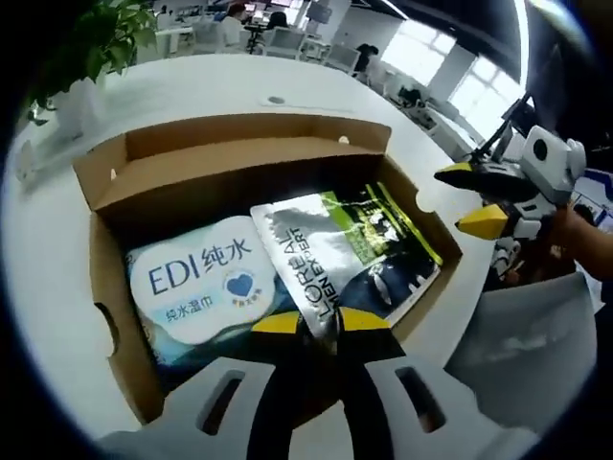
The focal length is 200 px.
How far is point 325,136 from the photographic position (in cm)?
30.5

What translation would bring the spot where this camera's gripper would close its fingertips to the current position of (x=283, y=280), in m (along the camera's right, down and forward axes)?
(-0.018, -0.015, 0.000)

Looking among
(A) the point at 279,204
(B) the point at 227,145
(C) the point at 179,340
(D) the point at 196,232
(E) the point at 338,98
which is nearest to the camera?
(C) the point at 179,340

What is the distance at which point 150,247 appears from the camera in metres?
0.11

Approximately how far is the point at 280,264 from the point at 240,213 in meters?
0.06

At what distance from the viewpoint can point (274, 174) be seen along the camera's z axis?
158mm

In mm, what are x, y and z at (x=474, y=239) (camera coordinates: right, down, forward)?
(407, 40, 402)

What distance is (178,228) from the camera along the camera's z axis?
0.13 m

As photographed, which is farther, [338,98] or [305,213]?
[338,98]

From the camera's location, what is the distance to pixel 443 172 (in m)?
0.19

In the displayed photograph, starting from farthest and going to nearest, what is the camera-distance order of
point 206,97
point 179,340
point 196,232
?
point 206,97
point 196,232
point 179,340

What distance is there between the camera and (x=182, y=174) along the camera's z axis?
115mm

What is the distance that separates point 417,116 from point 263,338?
15.651 ft

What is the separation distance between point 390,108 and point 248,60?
63.7cm

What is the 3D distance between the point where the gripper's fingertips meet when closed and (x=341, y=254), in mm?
44

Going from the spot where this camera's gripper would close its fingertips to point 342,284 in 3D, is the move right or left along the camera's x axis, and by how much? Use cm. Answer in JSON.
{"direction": "right", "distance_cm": 2.1}

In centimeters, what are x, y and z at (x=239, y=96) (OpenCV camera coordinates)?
(-17.1, -28.8, 37.4)

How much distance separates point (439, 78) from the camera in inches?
122.10

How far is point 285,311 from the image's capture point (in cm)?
11.5

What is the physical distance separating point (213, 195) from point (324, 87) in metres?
0.66

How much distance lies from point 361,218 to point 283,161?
0.09 m

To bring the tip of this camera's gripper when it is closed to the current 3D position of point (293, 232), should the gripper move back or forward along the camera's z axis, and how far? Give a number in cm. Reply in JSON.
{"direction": "forward", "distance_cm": 2.3}

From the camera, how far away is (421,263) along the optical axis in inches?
7.00

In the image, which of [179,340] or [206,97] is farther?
[206,97]

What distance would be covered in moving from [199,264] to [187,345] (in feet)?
0.18

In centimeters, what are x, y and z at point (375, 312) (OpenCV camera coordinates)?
(4.3, 6.4, 13.2)

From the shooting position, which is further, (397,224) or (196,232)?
(397,224)
